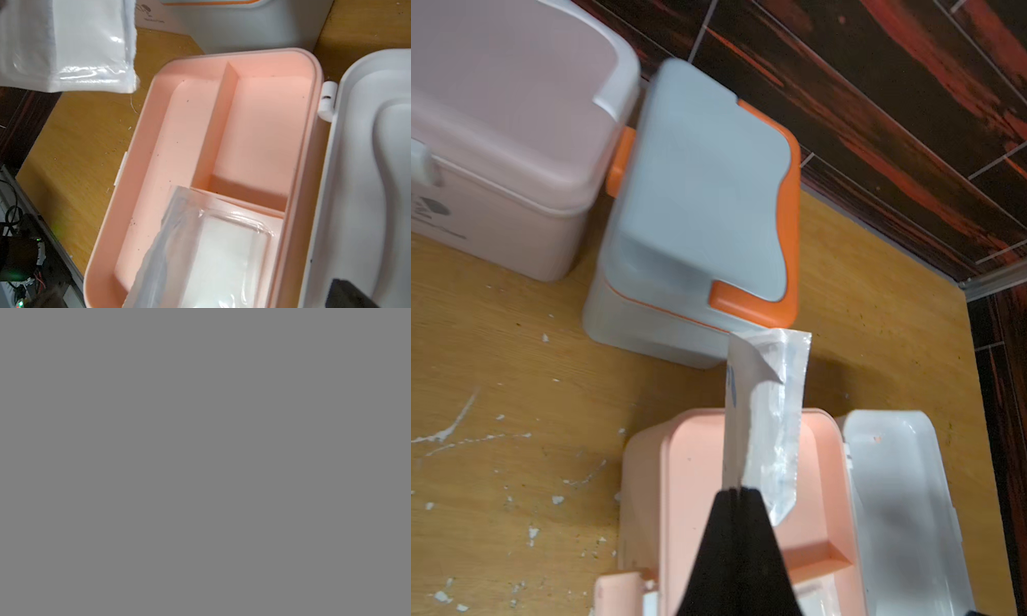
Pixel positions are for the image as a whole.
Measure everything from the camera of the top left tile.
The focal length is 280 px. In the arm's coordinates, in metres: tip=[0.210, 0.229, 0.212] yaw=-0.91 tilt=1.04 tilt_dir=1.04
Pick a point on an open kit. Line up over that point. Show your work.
Open kit: pixel (262, 134)
Spot straight below the gripper: (267, 296)
Error right in the picture ≈ 0.000 m
Error up in the picture ≈ 0.106 m
Picture right, in the arm's axes = (cos(yaw), sin(yaw)) = (cos(-0.91), sin(-0.91)) = (0.614, -0.790)
Picture up, in the arm's axes = (-sin(yaw), cos(yaw)) = (0.790, 0.614)
Move = error right * picture right + error up * picture up = 0.000 * (0.614, -0.790) + 0.106 * (0.790, 0.614) = (0.084, 0.065) m
New position = tip + move = (0.210, 0.229) + (0.084, 0.065) = (0.294, 0.294) m
Length of the move = sqrt(0.084^2 + 0.065^2) = 0.106 m
Lined up before moving (within 0.02 m)? 0.106 >= 0.02, so no
